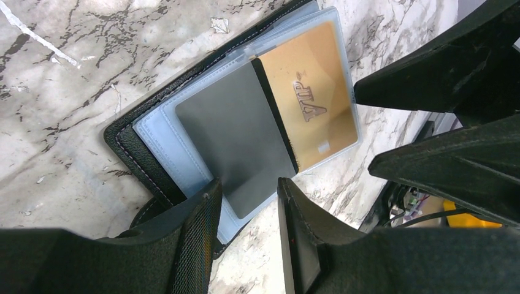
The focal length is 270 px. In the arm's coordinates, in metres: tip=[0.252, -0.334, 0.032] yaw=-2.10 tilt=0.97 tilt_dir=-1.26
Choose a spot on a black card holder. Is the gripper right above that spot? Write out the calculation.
Black card holder: at (123, 141)
Going straight down, the gripper lands at: (237, 179)
Offset right in the image ≈ -0.059 m
Offset up in the image ≈ 0.029 m
Image right, in the arm's axes = (cos(yaw), sin(yaw)) = (cos(-2.10), sin(-2.10)) = (-0.505, -0.863)
Image up, in the arm's axes = (-sin(yaw), cos(yaw)) = (0.863, -0.505)
Move = offset right × image right + offset up × image up = -0.059 × (-0.505, -0.863) + 0.029 × (0.863, -0.505) = (0.055, 0.036) m
Target = tip + move = (0.252, -0.334) + (0.055, 0.036) = (0.307, -0.298) m
Distance to move = √(0.055² + 0.036²) = 0.066 m
Lined up (within 0.02 m)? 0.066 ≥ 0.02, so no
